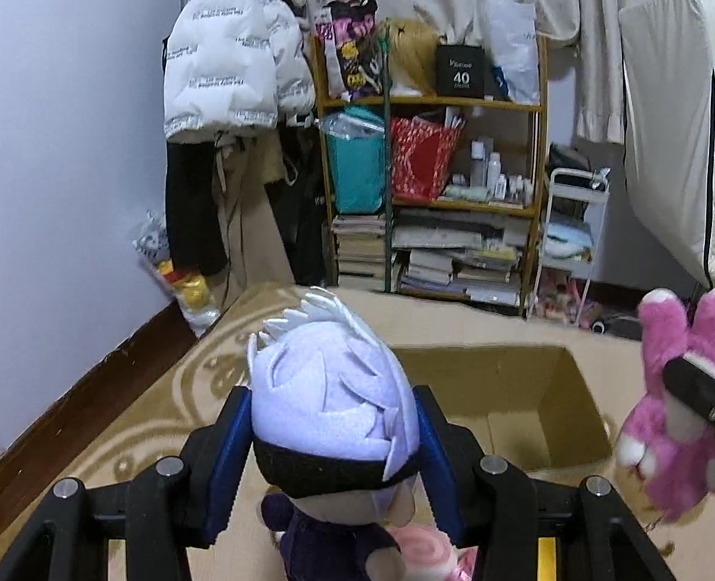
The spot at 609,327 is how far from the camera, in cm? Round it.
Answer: 113 cm.
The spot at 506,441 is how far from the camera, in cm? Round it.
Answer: 37 cm.
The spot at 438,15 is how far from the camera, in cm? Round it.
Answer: 95 cm.
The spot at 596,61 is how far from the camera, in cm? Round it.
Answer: 81 cm.
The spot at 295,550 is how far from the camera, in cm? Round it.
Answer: 10 cm.
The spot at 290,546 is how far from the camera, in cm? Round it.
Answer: 10 cm.
